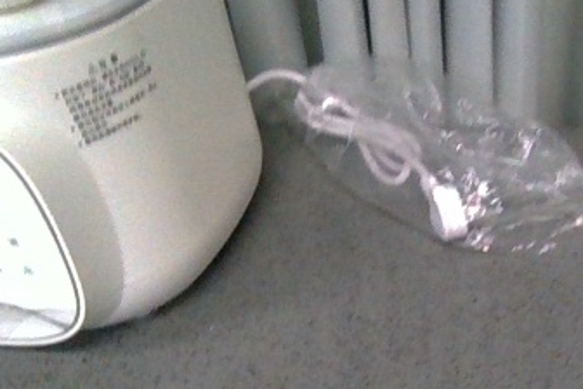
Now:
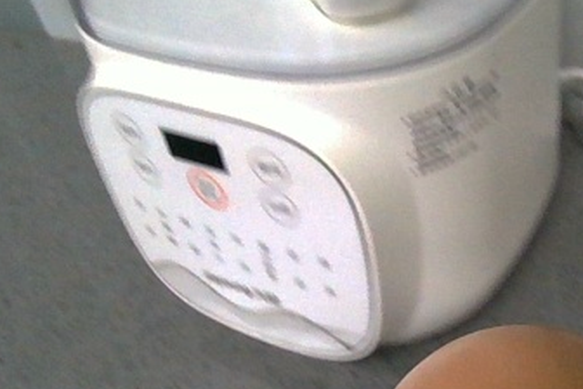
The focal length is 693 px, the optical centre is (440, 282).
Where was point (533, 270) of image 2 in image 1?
[255, 244]
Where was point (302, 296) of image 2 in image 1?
[3, 282]
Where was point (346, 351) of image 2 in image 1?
[62, 331]
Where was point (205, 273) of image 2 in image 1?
out of view
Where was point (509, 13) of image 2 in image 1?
[148, 0]
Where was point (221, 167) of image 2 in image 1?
out of view
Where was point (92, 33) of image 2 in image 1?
out of view
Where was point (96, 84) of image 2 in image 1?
out of view
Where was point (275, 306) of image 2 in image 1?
out of view
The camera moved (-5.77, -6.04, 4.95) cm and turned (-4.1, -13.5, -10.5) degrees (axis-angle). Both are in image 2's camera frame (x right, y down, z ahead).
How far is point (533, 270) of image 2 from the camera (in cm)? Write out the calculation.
In image 1: (255, 244)
Lens distortion: small
With the camera's turn undone = (255, 244) rotated by (4.1, 13.5, 10.5) degrees = (435, 178)
Shift in x = 435 - 533 = -98 px
Pixels from centre = 435 - 440 = -5 px
Depth = (focal length * move right - pixels from centre * move ahead) / shift = (693 * (-5.77) - (-5) * 4.95) / (-98) = (-3998.61 - (-24.75)) / (-98) = -3973.86 / (-98) = 40.5 cm
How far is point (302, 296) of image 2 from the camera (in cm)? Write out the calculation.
In image 1: (3, 282)
Lens distortion: small
With the camera's turn undone = (3, 282) rotated by (4.1, 13.5, 10.5) degrees = (213, 177)
Shift in y = 177 - 296 = -119 px
Pixels from centre = 177 - 282 = -105 px
Depth = (focal length * move down - pixels from centre * move ahead) / shift = (693 * (-6.04) - (-105) * 4.95) / (-119) = (-4185.72 - (-519.75)) / (-119) = -3665.97 / (-119) = 30.8 cm
